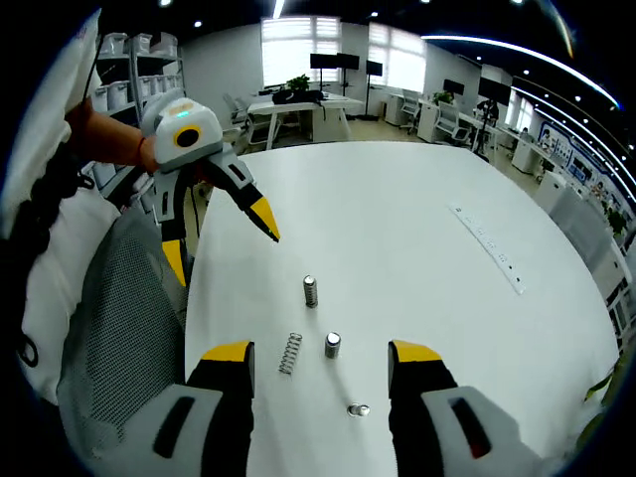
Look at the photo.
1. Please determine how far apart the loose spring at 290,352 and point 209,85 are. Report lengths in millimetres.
4792
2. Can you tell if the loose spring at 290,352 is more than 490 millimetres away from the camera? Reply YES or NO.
NO
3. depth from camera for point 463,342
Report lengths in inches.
9.0
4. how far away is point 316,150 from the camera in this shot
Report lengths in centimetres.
69.3
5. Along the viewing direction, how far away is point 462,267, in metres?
0.325
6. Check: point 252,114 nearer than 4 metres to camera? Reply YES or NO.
YES
